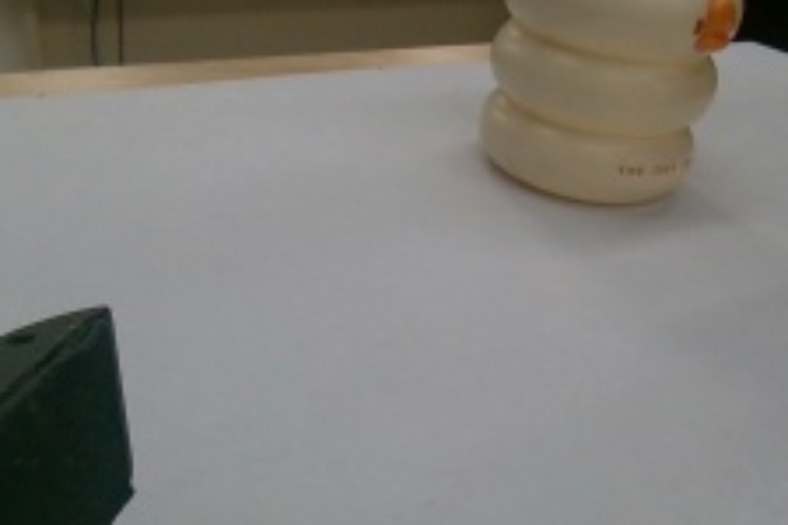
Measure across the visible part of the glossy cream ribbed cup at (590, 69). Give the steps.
Physical size ≈ 9.8 cm
Endpoints: (490, 49), (714, 94)
Apparent size = √((714 - 490)² + (94 - 49)²) = 228 px
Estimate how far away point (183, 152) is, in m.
0.341
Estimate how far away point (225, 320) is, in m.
0.240
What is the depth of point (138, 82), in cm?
45.5
